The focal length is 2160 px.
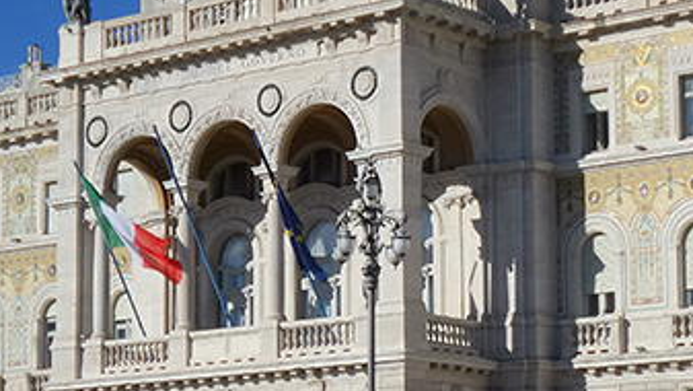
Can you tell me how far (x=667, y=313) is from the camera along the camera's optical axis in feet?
164

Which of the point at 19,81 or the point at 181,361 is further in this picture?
the point at 19,81

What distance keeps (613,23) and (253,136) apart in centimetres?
939

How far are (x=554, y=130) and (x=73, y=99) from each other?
12998 mm

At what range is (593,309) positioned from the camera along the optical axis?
2040 inches

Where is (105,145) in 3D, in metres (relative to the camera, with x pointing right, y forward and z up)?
(-6.19, 55.78, 1.29)

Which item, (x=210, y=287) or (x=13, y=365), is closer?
(x=210, y=287)

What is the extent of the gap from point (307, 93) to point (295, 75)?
0.66 metres

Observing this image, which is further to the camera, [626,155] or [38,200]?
[38,200]

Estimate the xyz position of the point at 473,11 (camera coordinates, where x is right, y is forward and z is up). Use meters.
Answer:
(3.08, 52.18, 4.44)

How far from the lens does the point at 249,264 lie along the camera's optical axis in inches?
2211

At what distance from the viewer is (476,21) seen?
52.0 metres

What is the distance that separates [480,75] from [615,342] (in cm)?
750

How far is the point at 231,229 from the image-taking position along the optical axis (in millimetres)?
56607

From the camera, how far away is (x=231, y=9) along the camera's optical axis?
54.2 meters

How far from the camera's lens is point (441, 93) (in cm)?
5150

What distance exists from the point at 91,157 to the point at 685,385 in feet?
55.0

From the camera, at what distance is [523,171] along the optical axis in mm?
51803

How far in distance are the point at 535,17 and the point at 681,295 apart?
783cm

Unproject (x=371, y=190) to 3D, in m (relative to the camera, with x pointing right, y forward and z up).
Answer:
(0.48, 42.14, 0.10)

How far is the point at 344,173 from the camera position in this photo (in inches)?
2174
